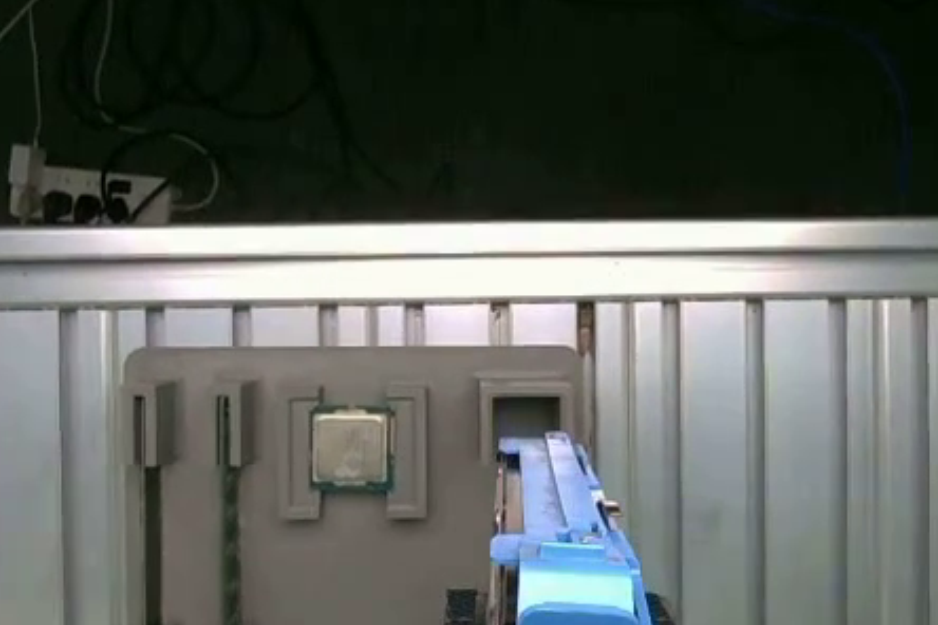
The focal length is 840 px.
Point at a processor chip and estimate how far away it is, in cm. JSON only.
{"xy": [349, 438], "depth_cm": 36.8}
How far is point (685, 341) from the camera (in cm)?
39.3
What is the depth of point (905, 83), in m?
1.243
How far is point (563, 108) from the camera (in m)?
1.228
